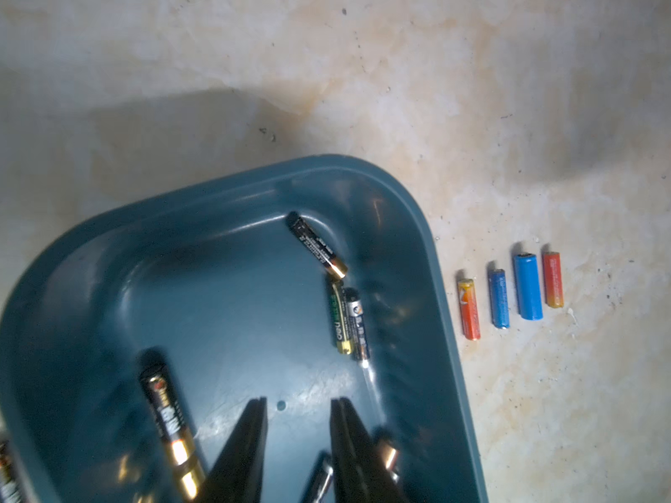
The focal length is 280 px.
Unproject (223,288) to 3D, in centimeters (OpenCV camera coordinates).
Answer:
(-6.3, 2.0, 15.2)

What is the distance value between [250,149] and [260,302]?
0.274 ft

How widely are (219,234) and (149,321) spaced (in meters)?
0.055

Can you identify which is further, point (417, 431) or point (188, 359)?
point (417, 431)

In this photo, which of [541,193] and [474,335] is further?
[541,193]

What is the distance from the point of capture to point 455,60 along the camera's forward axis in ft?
0.693

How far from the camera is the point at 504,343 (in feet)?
0.783

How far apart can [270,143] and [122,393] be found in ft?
0.475

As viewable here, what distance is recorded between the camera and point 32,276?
0.076 metres

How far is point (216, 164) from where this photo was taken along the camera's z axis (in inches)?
5.96

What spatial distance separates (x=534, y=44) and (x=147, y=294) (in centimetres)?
32.3

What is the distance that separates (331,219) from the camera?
0.542ft

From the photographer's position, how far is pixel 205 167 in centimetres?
14.9

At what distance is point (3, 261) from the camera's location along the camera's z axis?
117 millimetres

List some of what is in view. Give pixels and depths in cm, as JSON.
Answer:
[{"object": "storage box", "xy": [401, 208], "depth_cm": 11.6}]

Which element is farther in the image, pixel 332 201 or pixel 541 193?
pixel 541 193

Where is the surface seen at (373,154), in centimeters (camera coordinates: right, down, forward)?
(2.4, -5.9, 18.9)

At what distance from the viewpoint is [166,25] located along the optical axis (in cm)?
14.0
